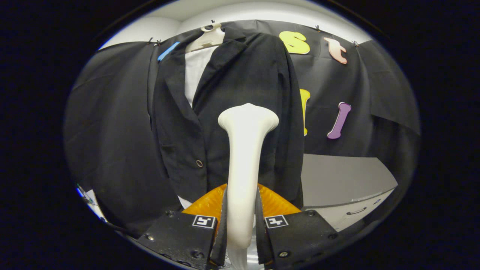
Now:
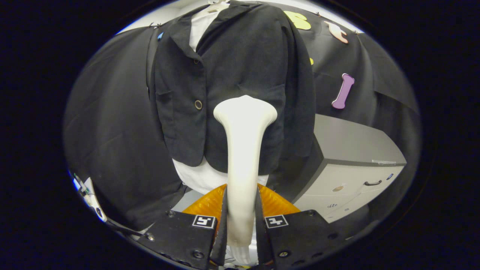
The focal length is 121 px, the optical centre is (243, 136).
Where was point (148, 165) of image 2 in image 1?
[150, 188]
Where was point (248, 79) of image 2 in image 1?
hidden
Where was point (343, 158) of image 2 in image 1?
[323, 204]
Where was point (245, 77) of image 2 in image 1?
hidden
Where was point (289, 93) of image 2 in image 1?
[279, 153]
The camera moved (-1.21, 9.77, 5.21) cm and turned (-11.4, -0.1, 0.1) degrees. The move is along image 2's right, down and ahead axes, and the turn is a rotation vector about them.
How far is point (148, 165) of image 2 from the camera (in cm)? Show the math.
In image 1: (150, 188)
Lens distortion: too large to triangulate
Depth: about 79.6 cm
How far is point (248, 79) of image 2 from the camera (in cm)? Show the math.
In image 1: hidden, so can't triangulate
Depth: about 21.0 cm
